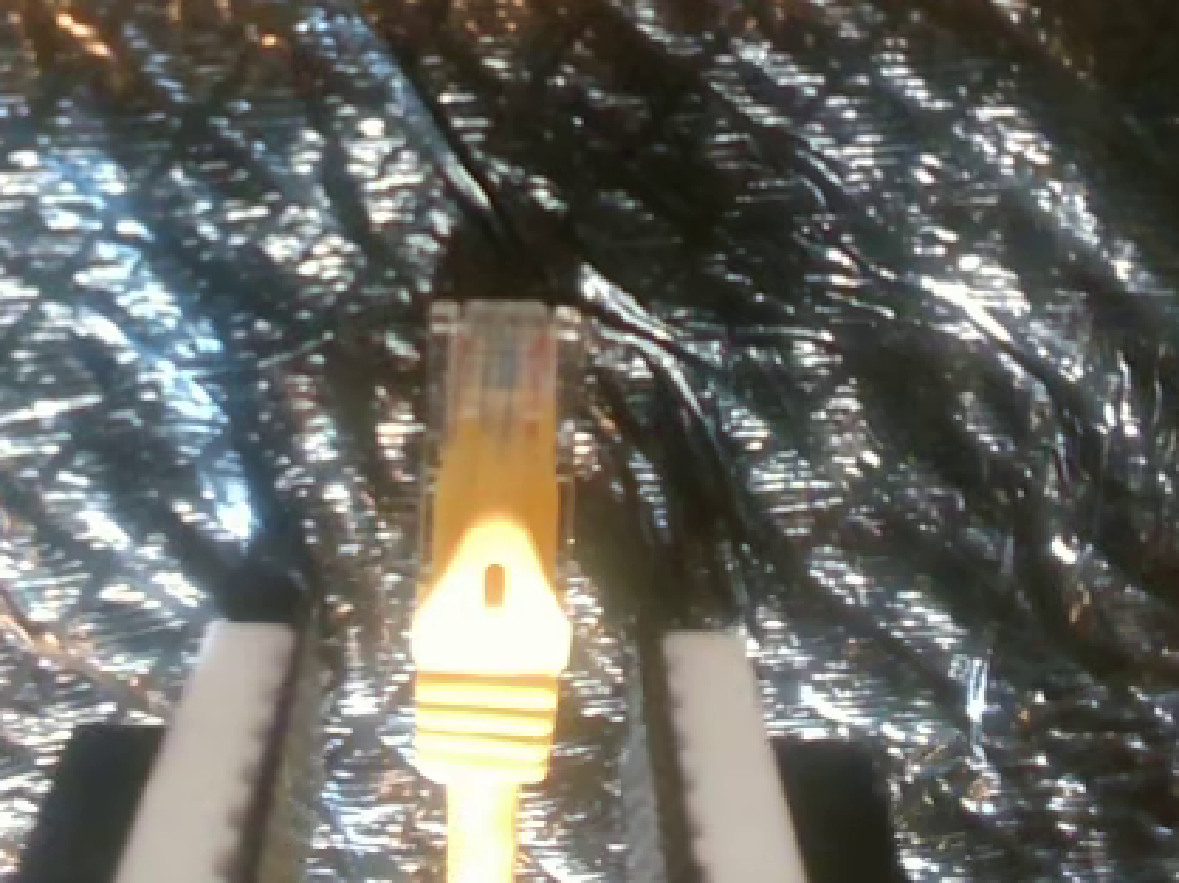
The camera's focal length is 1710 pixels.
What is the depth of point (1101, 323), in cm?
14.3
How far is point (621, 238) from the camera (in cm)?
13.2
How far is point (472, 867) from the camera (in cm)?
14.4
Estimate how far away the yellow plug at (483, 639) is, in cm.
13.2
